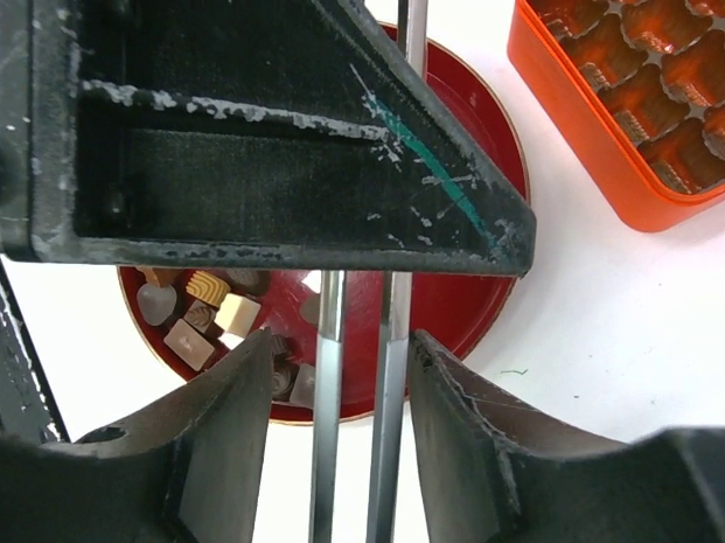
Operator: The red plate near (458, 303) to the right of the gripper? True or false?
Robot: True
Operator: where is the red plate near (458, 303) relative to the orange box near (650, 204) in camera left/right, up/down, forward/back terms? Give it in cm. Count right and down and forward as positive.
Robot: (-11, 6, 4)
